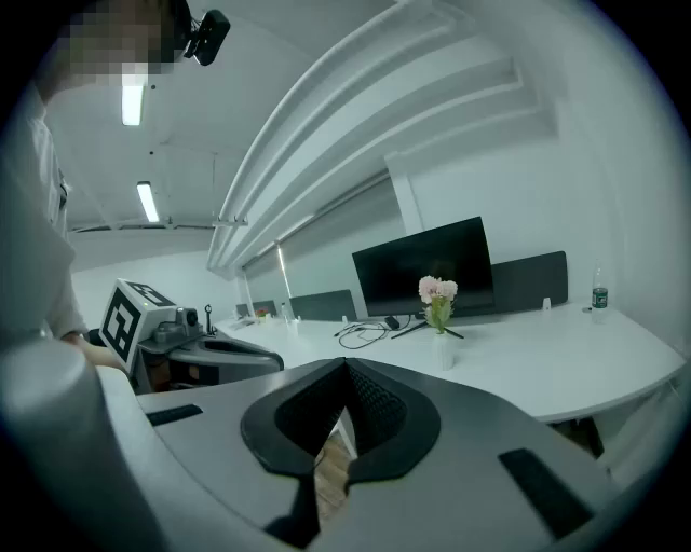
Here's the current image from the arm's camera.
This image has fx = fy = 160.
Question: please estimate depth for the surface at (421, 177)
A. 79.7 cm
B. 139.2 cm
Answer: A.

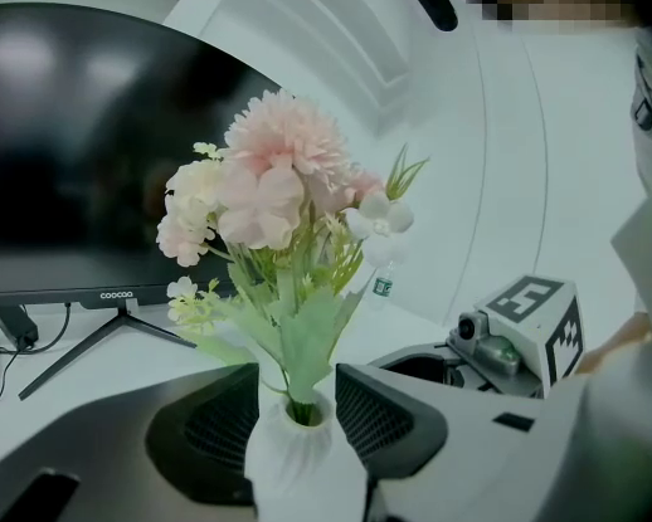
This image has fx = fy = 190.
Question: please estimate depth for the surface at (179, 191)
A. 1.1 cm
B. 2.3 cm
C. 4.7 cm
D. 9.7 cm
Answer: D.

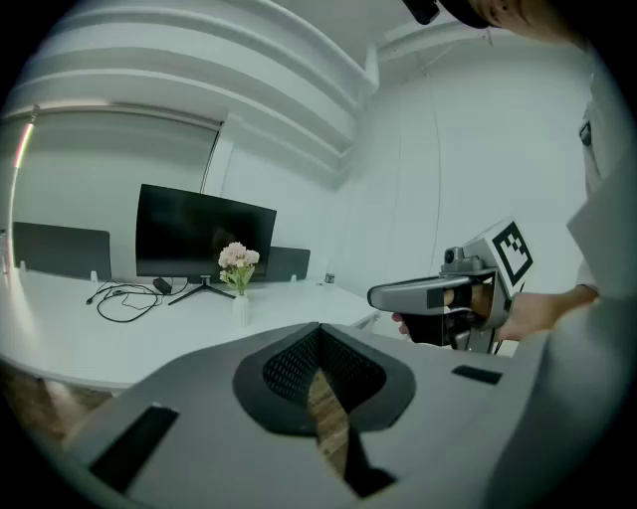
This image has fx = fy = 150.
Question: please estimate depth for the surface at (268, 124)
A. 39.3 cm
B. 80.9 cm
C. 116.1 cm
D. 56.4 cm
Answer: B.

